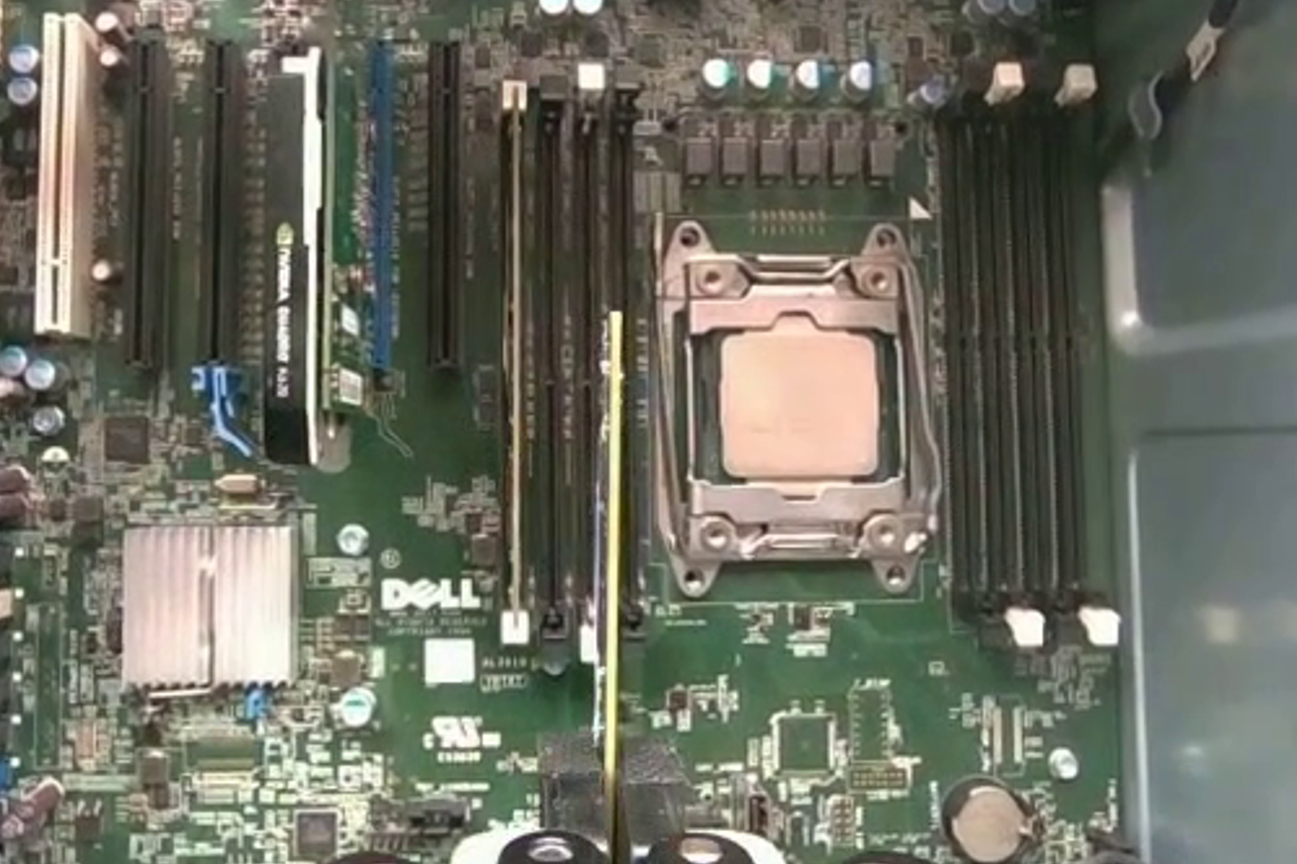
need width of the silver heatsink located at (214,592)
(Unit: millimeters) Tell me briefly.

Something like 45 mm.

